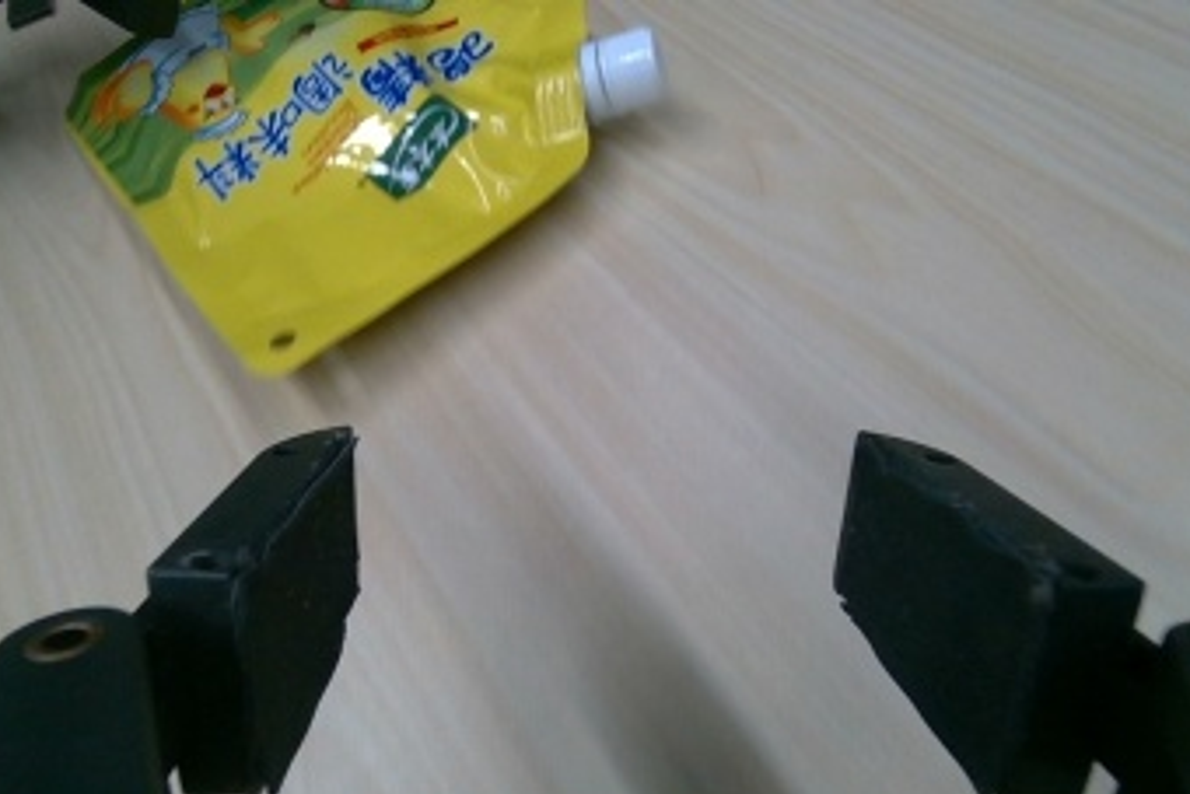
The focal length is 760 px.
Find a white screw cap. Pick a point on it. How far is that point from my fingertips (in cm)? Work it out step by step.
Where the fingertips would meet: pixel (584, 463), depth ≈ 11.2 cm
White screw cap: pixel (621, 61), depth ≈ 20.9 cm
Forward = object depth - fingertip depth = 20.9 - 11.2 = 9.7 cm
Right of the fingertips ≈ 1.8 cm
Down from the fingertips ≈ -10.5 cm
Distance = sqrt(forward^2 + right^2 + down^2) = sqrt(9.7^2 + 1.8^2 + (-10.5)^2) = 14.4 cm
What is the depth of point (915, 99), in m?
0.215
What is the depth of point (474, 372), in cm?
19.7
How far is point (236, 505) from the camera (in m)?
0.078
